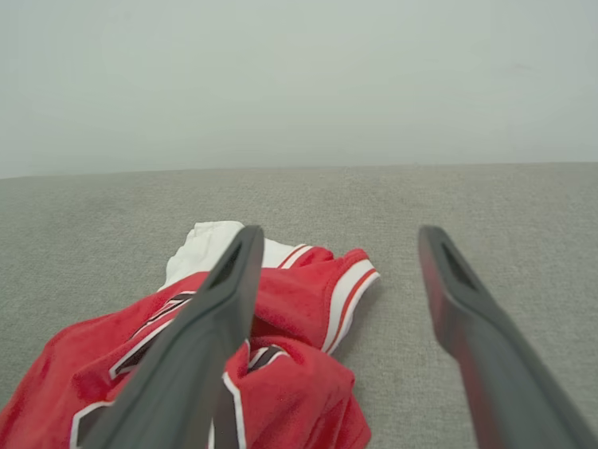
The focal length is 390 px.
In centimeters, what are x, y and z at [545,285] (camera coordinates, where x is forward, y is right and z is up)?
(27.0, 18.1, -4.5)

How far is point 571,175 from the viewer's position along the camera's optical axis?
395mm

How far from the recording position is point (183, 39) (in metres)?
0.60

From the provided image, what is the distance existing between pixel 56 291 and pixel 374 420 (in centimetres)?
28.7

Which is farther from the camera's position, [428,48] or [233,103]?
[233,103]

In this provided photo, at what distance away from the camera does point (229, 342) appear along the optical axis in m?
0.09

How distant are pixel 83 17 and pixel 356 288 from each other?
63.5 cm

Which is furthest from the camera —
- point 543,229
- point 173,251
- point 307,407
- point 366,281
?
point 173,251

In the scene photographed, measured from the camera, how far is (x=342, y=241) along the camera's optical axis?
1.127 feet

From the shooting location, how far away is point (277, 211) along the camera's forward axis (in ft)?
1.31

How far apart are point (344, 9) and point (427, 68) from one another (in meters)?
0.14

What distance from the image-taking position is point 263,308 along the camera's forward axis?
0.21m

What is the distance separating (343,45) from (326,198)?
276mm

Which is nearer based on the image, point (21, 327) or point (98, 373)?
point (98, 373)

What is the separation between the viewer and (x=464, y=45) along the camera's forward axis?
513 mm

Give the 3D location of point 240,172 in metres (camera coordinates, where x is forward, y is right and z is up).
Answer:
(0.504, -0.074, 0.067)

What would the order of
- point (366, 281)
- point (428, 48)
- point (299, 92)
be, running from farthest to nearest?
point (299, 92), point (428, 48), point (366, 281)

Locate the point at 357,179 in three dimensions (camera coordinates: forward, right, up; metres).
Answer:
(0.444, 0.068, 0.052)

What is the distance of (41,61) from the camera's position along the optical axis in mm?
680

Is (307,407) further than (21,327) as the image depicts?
No

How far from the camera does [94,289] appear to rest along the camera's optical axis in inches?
13.55

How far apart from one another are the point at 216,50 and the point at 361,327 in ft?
1.65

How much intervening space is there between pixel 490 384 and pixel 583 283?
0.27 metres
